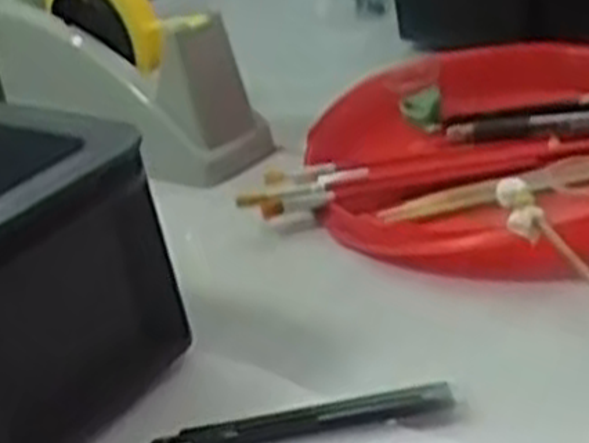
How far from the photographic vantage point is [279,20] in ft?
3.776

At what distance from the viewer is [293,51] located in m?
1.163

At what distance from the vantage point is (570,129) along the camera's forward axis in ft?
2.275

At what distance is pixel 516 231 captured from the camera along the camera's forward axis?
0.558 metres

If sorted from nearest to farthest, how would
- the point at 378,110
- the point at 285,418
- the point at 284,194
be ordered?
1. the point at 285,418
2. the point at 284,194
3. the point at 378,110

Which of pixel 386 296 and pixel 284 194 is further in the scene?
pixel 284 194

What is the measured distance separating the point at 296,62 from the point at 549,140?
0.522 metres

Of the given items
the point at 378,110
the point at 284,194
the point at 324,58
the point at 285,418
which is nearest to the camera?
the point at 285,418

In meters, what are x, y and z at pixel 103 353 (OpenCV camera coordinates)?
(-0.088, 0.062, 0.518)

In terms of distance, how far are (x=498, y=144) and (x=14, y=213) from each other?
1.148ft

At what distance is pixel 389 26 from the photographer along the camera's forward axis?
3.209 ft

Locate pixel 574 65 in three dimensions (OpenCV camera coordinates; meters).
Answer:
(0.197, -0.110, 0.767)

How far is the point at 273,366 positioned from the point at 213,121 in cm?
26.2

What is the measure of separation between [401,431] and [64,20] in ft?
1.523

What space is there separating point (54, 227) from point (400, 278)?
0.657 ft

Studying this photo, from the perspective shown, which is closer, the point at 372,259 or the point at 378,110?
the point at 372,259

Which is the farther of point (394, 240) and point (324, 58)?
point (324, 58)

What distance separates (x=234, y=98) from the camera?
0.755 metres

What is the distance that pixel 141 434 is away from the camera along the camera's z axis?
50.1 centimetres

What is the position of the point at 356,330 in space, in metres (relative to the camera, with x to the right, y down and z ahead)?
(0.032, 0.057, 0.576)

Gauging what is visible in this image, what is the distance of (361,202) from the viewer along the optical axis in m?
0.688

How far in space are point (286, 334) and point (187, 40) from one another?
0.244 m

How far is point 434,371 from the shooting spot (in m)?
0.518
